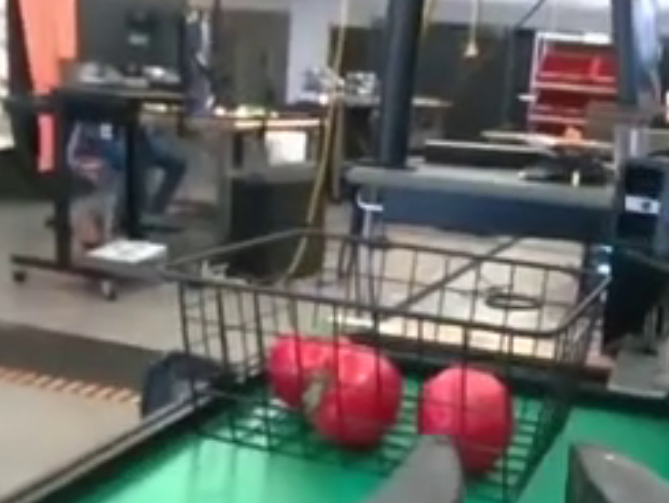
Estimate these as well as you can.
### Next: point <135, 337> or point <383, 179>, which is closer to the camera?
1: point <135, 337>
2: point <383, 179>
2

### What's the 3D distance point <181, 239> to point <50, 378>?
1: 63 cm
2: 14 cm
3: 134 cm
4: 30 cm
3

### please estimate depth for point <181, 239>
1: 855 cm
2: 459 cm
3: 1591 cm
2

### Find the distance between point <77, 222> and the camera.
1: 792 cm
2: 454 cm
2

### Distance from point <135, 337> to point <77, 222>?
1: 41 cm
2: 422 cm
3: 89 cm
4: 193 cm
3

